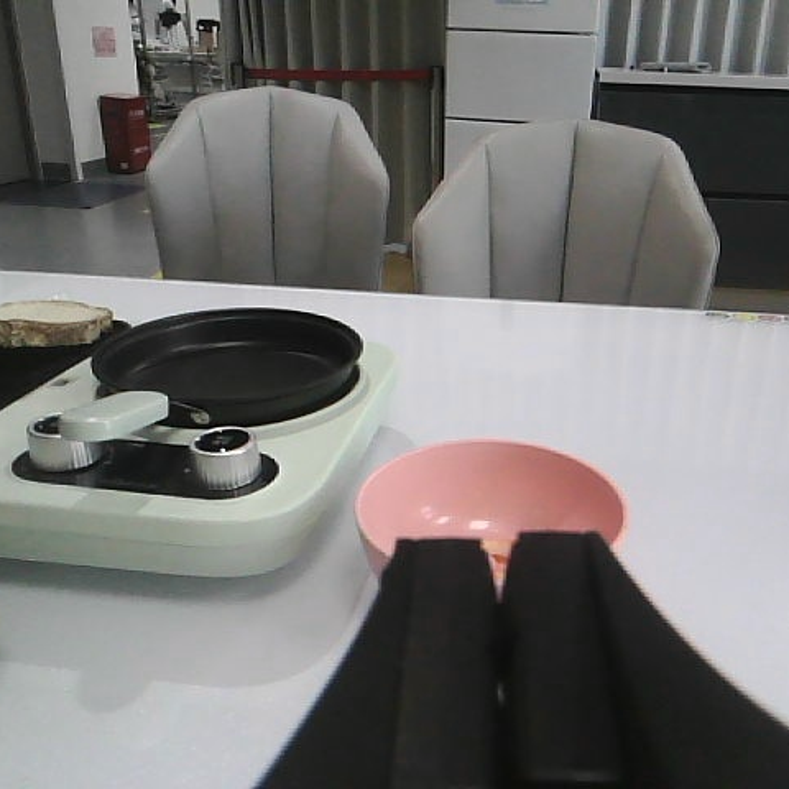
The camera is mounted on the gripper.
**After a 200 millimeters push forward along its pointing axis, is the end effector still shy of the pink bowl at x=487, y=492?**
yes

